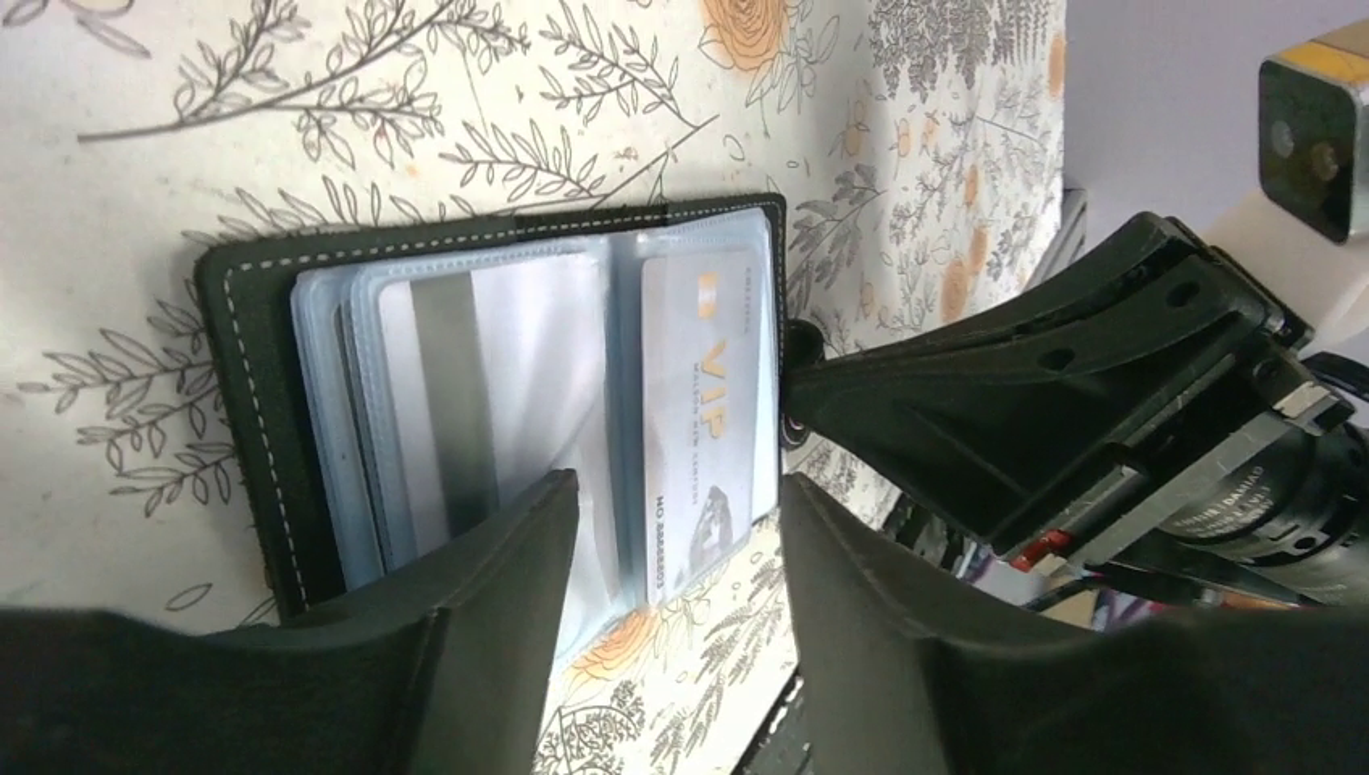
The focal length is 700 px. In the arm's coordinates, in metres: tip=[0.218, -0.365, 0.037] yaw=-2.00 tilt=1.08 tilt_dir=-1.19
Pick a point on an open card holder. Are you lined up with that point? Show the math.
Open card holder: at (485, 388)
Where the gripper would land if lowered vertically: (607, 465)
Gap right in the picture ≈ -0.034 m
Gap up in the picture ≈ 0.023 m
Picture right, in the arm's axes = (cos(yaw), sin(yaw)) = (cos(-2.00), sin(-2.00)) = (-0.416, -0.909)
Picture up, in the arm's axes = (-sin(yaw), cos(yaw)) = (0.909, -0.416)
Move = gap right × picture right + gap up × picture up = -0.034 × (-0.416, -0.909) + 0.023 × (0.909, -0.416) = (0.035, 0.021) m
Target = tip + move = (0.218, -0.365) + (0.035, 0.021) = (0.253, -0.344) m
Distance to move = √(0.035² + 0.021²) = 0.041 m
Lined up (within 0.02 m)? 0.041 ≥ 0.02, so no
